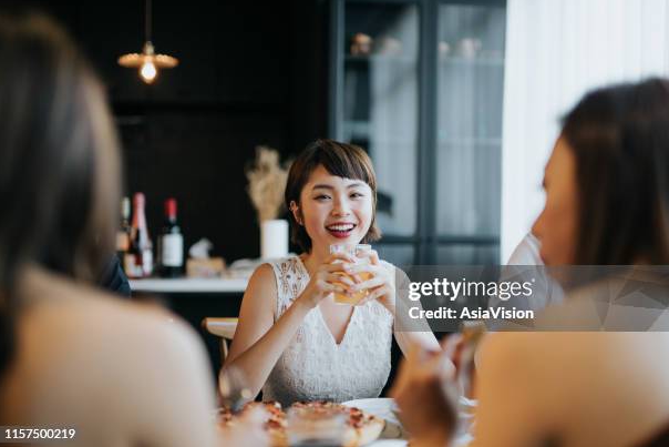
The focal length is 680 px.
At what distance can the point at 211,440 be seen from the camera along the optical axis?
0.63 meters

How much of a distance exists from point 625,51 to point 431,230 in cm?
120

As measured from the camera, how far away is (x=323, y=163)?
158 cm

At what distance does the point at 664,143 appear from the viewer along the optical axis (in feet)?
2.54

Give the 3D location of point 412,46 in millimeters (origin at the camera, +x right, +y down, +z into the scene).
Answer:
(364, -827, 3189)

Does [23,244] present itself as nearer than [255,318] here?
Yes

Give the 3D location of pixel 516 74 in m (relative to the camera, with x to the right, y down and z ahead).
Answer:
(0.81, -0.66, 3.03)

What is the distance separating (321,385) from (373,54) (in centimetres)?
206

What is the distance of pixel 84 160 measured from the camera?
23.7 inches

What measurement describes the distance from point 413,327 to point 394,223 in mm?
1602

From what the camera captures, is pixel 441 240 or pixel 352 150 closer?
pixel 352 150

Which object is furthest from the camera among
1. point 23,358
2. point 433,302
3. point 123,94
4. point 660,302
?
point 123,94

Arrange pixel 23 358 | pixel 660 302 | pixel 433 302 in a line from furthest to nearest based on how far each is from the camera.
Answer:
pixel 433 302
pixel 660 302
pixel 23 358

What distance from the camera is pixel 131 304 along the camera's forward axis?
616 millimetres

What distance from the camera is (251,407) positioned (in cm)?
110

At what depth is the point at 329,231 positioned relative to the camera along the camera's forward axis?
1.57 metres

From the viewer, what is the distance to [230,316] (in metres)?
2.78

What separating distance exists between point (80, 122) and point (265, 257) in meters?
2.34

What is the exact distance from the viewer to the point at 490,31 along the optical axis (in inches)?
128

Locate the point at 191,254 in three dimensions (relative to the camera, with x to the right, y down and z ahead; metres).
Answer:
(-0.69, 0.15, 3.28)

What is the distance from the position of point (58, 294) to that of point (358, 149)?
1.11m

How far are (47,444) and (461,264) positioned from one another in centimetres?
279

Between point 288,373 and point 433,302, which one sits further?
point 433,302
